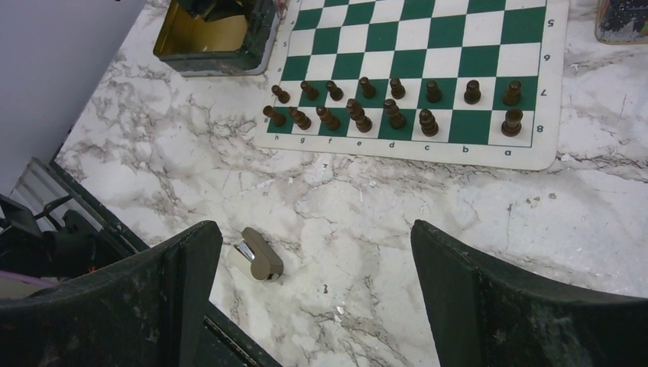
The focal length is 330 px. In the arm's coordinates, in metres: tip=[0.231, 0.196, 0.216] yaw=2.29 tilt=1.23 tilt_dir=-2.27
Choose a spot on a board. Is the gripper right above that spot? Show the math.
Board: pixel (446, 41)
Going straight down, the gripper lands at: (400, 265)
Gap right in the picture ≈ 0.071 m
Gap up in the picture ≈ 0.236 m
Picture right, in the arm's axes = (cos(yaw), sin(yaw)) = (cos(2.29), sin(2.29)) = (-0.659, 0.752)
Picture up, in the arm's axes = (-sin(yaw), cos(yaw)) = (-0.752, -0.659)
Move = gap right * picture right + gap up * picture up = 0.071 * (-0.659, 0.752) + 0.236 * (-0.752, -0.659) = (-0.224, -0.102) m
New position = tip + move = (0.231, 0.196) + (-0.224, -0.102) = (0.007, 0.094) m
Distance to move = sqrt((-0.224)^2 + (-0.102)^2) = 0.246 m
Lined up (within 0.02 m)? 0.246 >= 0.02, so no
